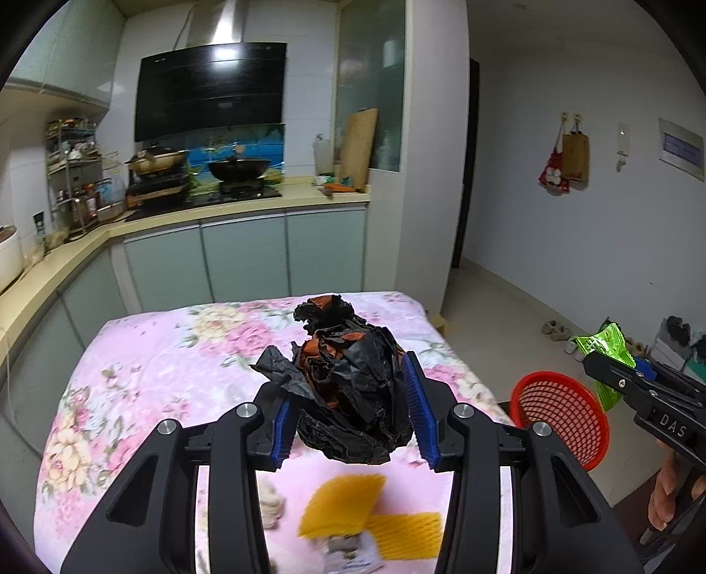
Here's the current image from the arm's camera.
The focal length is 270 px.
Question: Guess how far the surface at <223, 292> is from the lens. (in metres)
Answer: 1.112

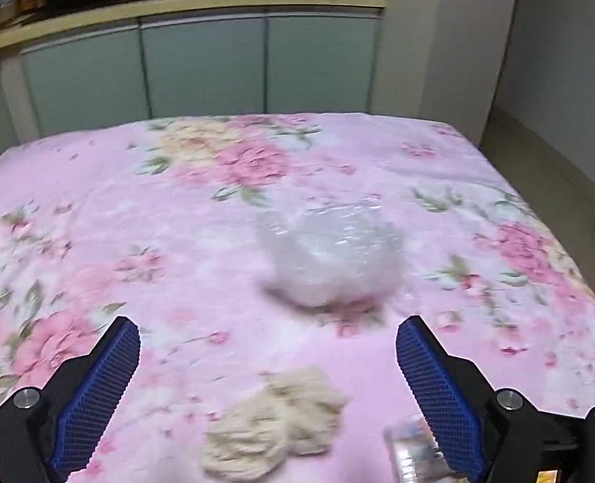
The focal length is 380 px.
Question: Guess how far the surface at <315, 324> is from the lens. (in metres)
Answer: 0.262

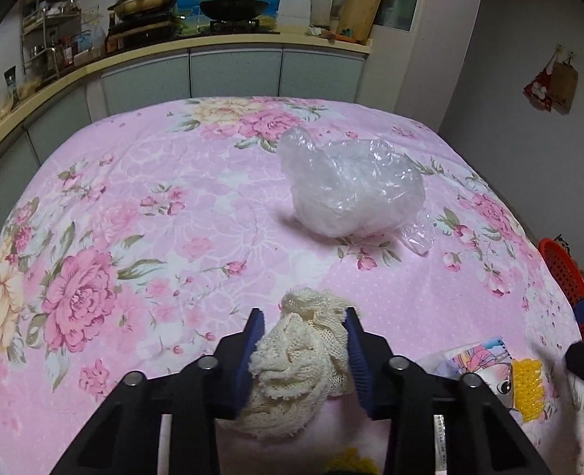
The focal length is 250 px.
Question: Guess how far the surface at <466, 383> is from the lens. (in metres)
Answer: 0.056

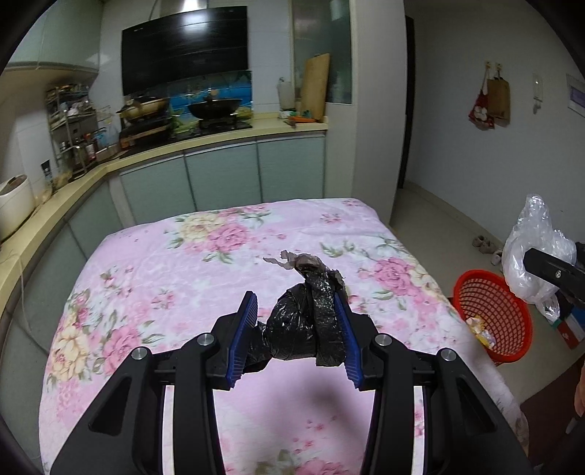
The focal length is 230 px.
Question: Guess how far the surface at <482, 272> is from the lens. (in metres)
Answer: 0.327

